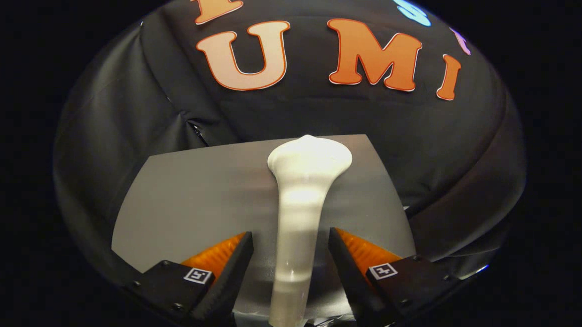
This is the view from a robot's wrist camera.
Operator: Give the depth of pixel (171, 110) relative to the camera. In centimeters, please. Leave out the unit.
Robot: 58.8
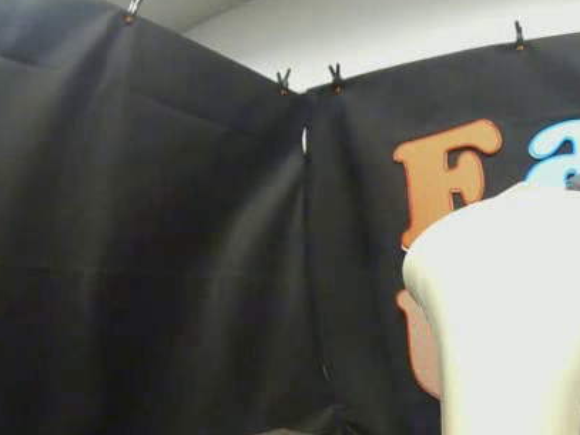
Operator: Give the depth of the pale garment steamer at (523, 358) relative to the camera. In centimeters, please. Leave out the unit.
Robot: 9.9
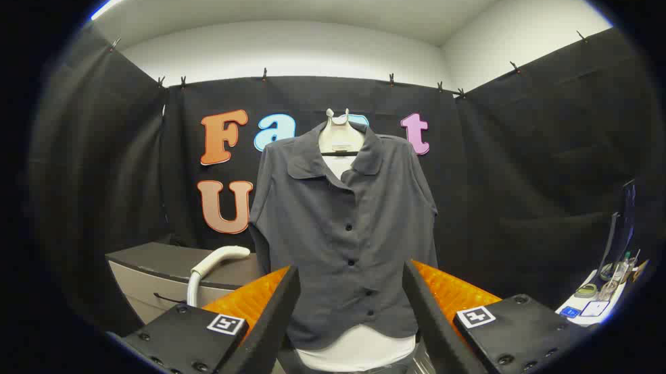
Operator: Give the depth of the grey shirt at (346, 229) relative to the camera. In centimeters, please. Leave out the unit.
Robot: 50.9
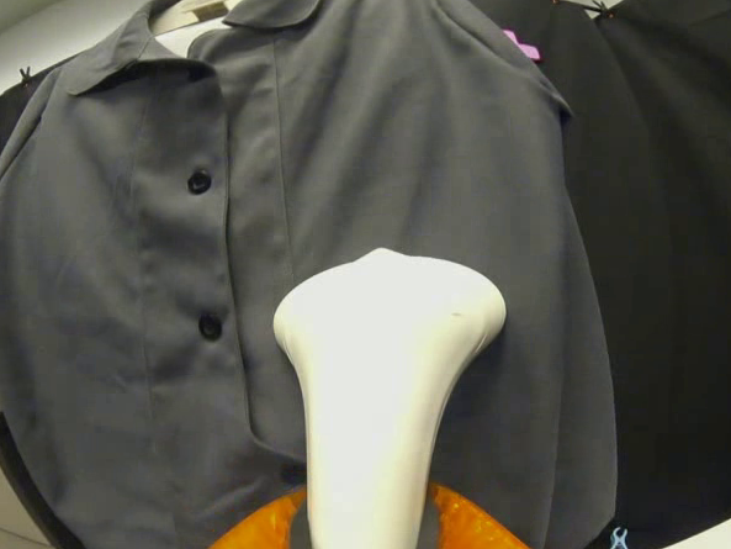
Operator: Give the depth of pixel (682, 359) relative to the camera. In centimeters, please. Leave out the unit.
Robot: 73.3
